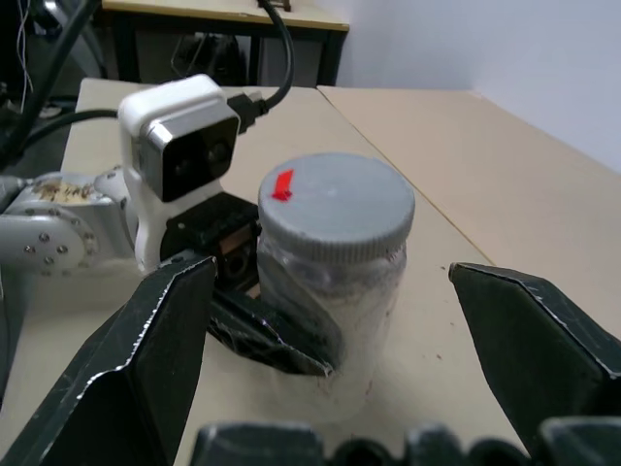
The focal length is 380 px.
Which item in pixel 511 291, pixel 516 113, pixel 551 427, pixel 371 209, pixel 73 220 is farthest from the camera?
pixel 516 113

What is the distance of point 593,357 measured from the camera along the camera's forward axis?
2.34 inches

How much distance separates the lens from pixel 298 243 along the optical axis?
0.377 ft

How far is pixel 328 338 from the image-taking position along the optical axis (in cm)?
14.1

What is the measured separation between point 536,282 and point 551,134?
2.477ft

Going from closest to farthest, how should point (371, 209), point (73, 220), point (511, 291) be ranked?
1. point (511, 291)
2. point (371, 209)
3. point (73, 220)

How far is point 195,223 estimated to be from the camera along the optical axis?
183 mm

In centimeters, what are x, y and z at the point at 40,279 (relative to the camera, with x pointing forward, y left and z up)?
(28.5, 19.9, -3.5)

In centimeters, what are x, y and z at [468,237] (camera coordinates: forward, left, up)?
(40.4, -17.3, -0.4)

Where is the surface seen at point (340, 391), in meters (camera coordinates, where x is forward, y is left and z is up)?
(0.177, -0.016, -0.074)

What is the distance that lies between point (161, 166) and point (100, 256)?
0.395 feet

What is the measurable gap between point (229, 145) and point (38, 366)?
0.189 meters

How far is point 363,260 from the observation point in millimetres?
121

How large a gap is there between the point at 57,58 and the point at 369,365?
18.6cm

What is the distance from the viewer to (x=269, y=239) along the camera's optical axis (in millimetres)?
125

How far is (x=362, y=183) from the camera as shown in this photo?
13.3 cm

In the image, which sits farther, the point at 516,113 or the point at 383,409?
the point at 516,113

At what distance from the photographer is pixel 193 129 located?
15.5 cm

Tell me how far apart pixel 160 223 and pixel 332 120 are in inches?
18.86

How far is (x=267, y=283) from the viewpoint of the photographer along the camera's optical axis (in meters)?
0.142

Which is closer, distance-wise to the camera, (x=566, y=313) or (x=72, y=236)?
(x=566, y=313)

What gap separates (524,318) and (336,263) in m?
0.055

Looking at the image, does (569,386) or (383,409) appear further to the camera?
(383,409)
